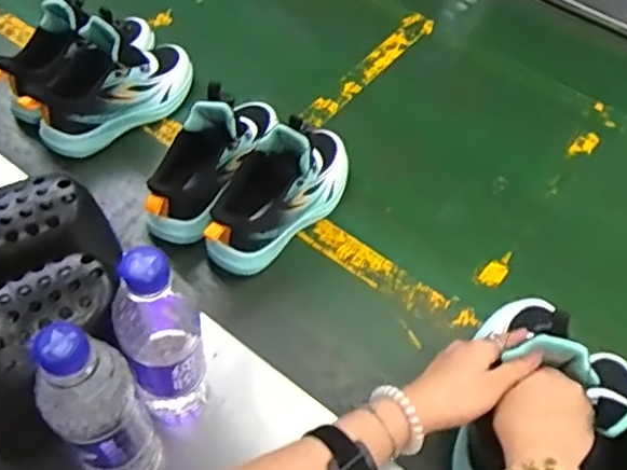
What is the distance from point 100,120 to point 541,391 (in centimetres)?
56.3

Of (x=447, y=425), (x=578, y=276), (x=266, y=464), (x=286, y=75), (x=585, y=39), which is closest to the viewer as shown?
(x=266, y=464)

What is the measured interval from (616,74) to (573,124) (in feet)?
0.65

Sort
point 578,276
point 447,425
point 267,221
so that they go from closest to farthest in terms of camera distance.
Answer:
point 447,425
point 267,221
point 578,276

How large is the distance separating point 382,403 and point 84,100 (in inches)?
19.02

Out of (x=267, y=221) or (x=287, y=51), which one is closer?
(x=267, y=221)

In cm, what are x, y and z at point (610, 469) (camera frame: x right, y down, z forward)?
(26.3, 20.9, 56.3)

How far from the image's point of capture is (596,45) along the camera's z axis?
1.03 meters

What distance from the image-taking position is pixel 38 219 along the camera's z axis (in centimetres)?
50.4

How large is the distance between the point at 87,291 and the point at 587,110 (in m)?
0.72

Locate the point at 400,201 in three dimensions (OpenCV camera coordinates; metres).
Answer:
(0.107, -0.042, 0.763)

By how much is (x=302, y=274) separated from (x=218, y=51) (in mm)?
407

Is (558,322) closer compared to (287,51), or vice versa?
(558,322)

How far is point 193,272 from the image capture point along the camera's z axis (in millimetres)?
690

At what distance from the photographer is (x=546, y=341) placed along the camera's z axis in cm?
52.6

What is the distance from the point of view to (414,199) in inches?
30.22

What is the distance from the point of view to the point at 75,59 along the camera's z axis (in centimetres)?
72.4

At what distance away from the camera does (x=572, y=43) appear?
1.05 meters

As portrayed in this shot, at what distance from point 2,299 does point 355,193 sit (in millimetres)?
421

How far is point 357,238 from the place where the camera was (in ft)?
2.39

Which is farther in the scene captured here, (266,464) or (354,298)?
(354,298)

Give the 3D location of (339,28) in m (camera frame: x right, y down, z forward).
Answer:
(0.040, -0.325, 0.974)

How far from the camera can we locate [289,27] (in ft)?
3.19
